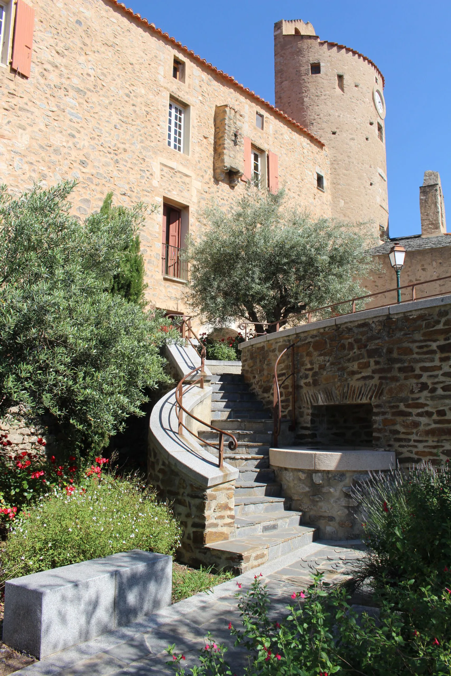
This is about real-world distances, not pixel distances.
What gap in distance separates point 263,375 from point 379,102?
67.0 ft

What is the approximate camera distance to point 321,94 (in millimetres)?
22375

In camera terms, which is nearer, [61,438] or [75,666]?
[75,666]

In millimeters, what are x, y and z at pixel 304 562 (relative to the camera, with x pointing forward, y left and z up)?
(5449, -854, -2433)

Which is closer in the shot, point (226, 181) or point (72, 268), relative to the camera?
point (72, 268)

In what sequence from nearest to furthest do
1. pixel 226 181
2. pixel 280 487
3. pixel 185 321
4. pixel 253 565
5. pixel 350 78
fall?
pixel 253 565, pixel 280 487, pixel 185 321, pixel 226 181, pixel 350 78

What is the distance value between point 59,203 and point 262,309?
7347 mm

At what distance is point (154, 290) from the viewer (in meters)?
13.8

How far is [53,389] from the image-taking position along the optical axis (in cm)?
495

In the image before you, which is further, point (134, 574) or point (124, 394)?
point (124, 394)

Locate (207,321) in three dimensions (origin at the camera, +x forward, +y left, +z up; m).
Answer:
(13.02, 0.47, 0.42)

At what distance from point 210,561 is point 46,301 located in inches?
123

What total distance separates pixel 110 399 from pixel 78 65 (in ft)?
35.4

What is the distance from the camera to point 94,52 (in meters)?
13.0

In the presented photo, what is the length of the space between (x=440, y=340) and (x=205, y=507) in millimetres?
3614

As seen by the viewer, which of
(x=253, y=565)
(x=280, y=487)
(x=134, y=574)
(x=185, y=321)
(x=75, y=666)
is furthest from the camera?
(x=185, y=321)

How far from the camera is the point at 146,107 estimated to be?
14289 millimetres

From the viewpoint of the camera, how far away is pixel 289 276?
40.2ft

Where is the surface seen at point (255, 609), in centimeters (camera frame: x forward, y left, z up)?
(285, -17, -154)

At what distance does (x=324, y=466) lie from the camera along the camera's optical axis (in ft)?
21.1

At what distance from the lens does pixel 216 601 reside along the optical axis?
4285 millimetres

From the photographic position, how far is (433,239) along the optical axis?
1816cm

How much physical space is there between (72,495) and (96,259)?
276cm
